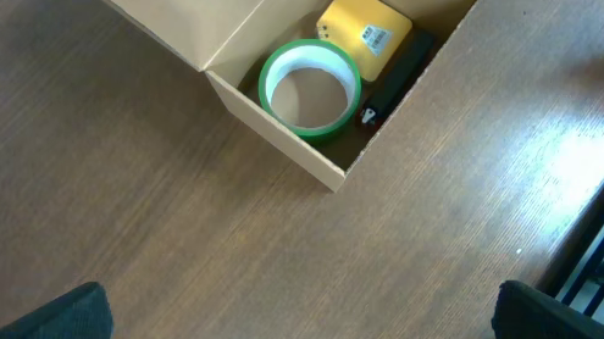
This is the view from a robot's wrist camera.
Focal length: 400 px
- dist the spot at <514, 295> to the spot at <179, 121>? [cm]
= 35.9
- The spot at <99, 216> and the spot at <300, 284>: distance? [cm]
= 20.4
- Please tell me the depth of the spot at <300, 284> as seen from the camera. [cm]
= 37.0
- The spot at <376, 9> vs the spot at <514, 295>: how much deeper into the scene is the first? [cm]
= 30.6
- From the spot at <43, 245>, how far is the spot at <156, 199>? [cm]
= 11.6
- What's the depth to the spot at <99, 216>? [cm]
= 38.3
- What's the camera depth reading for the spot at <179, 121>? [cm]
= 39.6
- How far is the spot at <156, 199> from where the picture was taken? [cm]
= 38.5
